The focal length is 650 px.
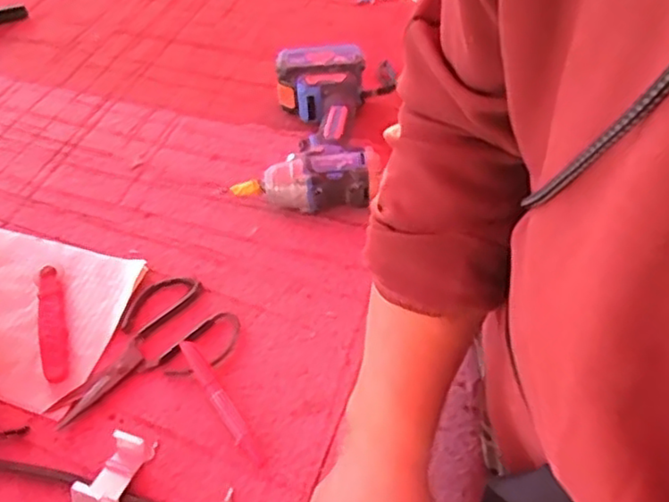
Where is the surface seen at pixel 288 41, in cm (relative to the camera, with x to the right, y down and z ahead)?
(-7.8, -34.7, 106.5)

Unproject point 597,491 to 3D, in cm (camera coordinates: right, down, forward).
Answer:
(9.9, 9.1, 26.8)

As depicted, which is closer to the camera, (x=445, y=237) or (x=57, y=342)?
(x=445, y=237)

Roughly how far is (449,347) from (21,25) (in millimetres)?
1029

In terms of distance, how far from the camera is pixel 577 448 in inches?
10.48

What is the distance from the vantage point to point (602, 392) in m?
0.246

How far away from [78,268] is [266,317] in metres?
0.225

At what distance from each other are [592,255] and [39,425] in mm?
524

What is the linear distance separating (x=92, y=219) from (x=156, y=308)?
17.2 cm

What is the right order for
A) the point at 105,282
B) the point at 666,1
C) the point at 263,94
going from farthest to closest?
the point at 263,94
the point at 105,282
the point at 666,1

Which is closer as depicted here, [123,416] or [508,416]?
[508,416]

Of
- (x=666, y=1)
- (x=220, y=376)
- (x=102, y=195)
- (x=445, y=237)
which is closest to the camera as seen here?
(x=666, y=1)

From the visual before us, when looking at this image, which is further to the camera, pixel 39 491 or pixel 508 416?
pixel 39 491

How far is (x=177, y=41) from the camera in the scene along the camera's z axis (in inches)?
40.85

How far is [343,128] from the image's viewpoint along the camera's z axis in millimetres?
803

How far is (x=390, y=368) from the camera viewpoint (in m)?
0.400

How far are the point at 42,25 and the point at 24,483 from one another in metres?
0.836

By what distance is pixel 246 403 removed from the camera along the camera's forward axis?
0.604 m

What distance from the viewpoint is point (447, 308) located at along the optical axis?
1.276 feet

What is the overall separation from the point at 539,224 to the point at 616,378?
0.228 feet

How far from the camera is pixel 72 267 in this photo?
706 mm

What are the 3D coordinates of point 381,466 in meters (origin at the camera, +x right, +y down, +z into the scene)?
(0.026, 0.125, 0.392)

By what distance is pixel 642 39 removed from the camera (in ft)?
0.708
